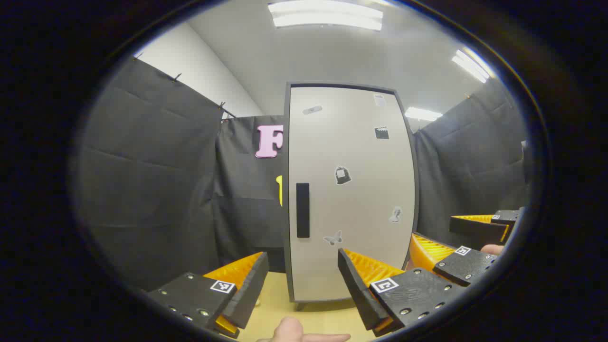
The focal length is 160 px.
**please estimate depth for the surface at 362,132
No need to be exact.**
39 centimetres

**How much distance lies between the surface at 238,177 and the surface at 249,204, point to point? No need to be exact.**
28 centimetres

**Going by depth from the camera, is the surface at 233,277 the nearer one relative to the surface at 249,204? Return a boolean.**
true

